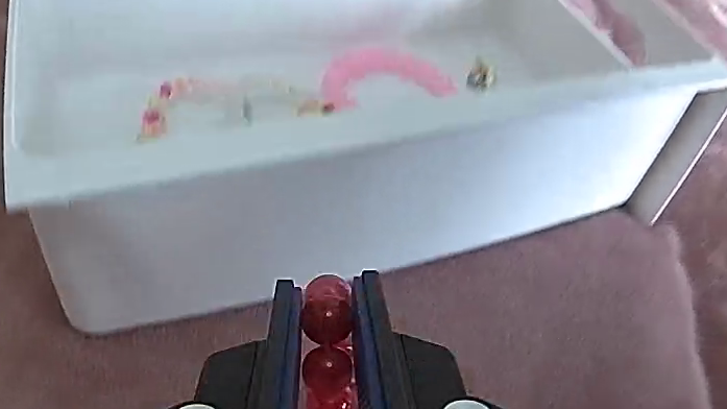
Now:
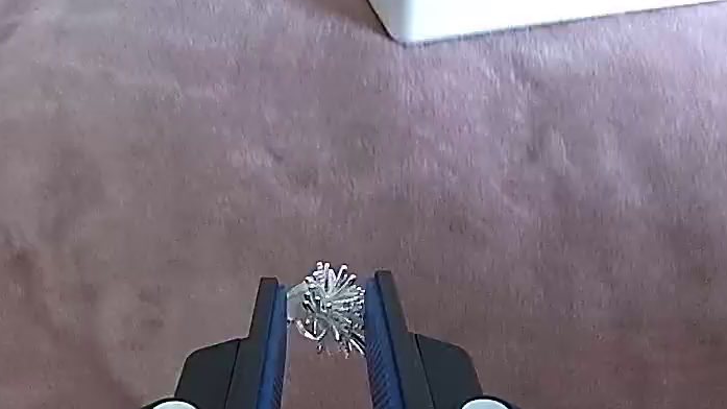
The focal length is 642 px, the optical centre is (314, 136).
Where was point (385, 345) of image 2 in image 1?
on the gripper
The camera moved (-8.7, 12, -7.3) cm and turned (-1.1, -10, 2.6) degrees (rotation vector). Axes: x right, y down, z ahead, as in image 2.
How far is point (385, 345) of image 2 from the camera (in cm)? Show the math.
In image 1: it moves with the camera, so can't triangulate
Depth ≈ 9.8 cm
